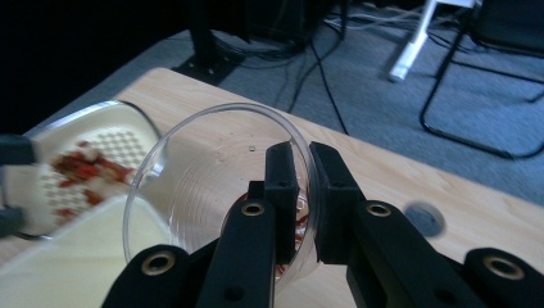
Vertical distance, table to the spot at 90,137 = 0.106 m
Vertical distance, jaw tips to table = 0.241 m
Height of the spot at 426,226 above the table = 0.000 m
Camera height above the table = 0.334 m
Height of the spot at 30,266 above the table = 0.133 m
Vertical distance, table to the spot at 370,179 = 0.000 m
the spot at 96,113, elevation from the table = 0.126 m
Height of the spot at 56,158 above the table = 0.108 m
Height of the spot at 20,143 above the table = 0.195 m
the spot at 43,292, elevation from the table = 0.107 m
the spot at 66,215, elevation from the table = 0.104 m
